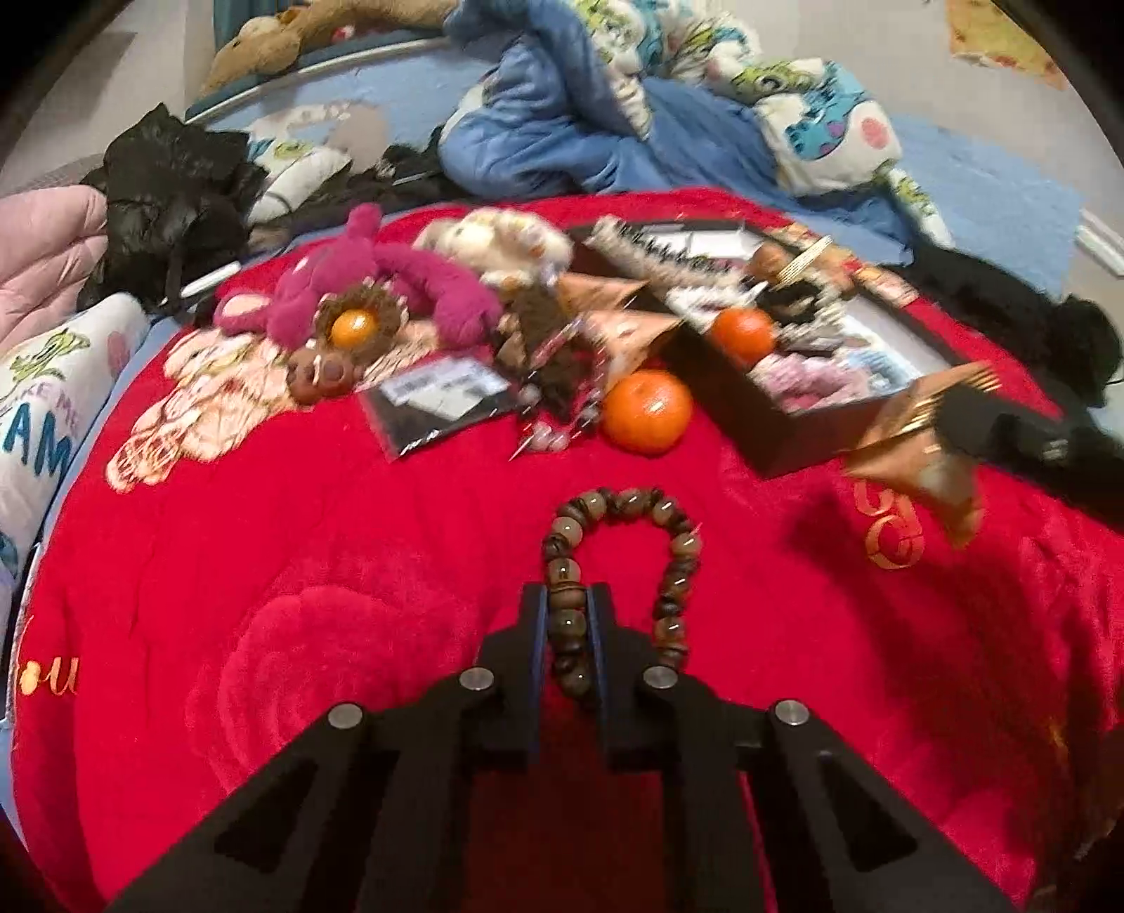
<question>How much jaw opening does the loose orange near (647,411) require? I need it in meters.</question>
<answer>Around 0.039 meters.</answer>
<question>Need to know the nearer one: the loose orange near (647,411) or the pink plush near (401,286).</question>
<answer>The loose orange.</answer>
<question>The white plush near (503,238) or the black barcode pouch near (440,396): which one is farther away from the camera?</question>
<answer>The white plush.</answer>
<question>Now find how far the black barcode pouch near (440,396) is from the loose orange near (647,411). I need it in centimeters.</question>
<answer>Around 10.2 centimeters.</answer>
